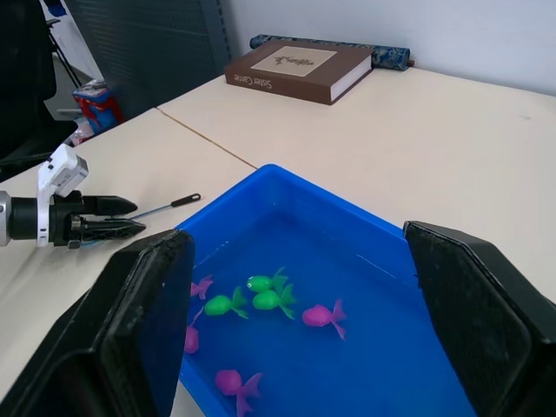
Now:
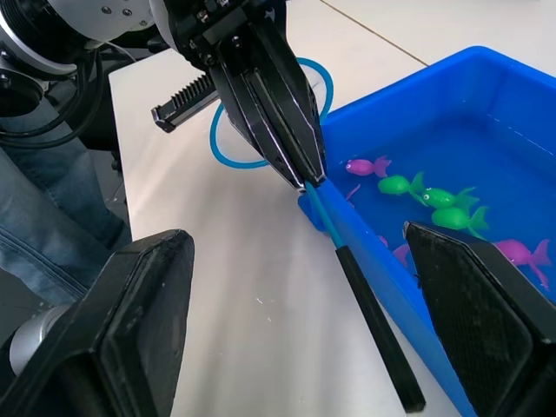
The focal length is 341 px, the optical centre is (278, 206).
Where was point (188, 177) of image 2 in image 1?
[40, 323]
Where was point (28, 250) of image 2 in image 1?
out of view
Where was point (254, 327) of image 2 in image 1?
out of view
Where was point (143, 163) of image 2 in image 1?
out of view
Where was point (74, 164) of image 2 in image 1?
out of view
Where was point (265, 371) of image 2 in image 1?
out of view
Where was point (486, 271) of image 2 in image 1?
on the gripper
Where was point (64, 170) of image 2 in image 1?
out of view
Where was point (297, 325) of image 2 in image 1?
out of view
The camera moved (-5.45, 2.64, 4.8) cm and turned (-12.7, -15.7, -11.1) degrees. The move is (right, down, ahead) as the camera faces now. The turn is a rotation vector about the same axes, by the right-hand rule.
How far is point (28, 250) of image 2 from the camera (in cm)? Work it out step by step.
Match in image 1: out of view, so can't triangulate
Estimated depth: about 68.3 cm
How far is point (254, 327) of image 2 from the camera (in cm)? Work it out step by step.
Match in image 1: out of view, so can't triangulate
Estimated depth: about 23.9 cm
